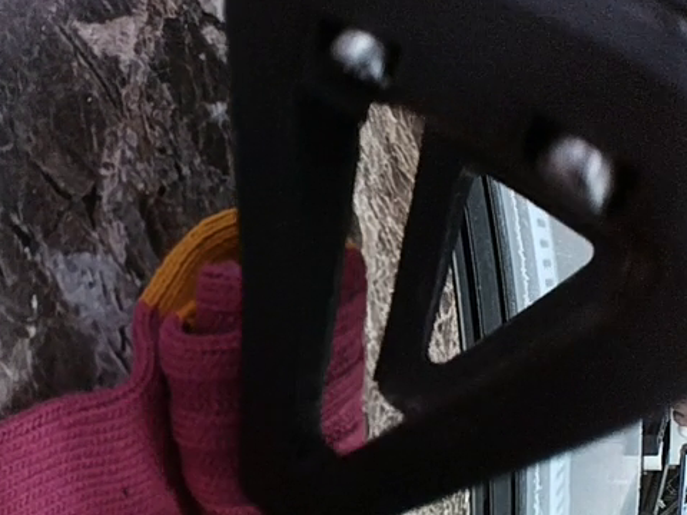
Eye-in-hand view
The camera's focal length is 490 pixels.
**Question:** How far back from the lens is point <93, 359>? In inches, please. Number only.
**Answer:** 3.1

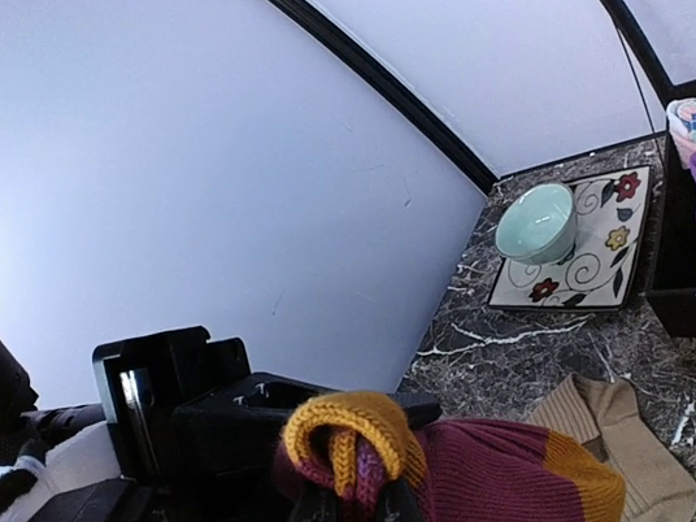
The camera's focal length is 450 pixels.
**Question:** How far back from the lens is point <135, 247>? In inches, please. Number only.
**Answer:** 21.3

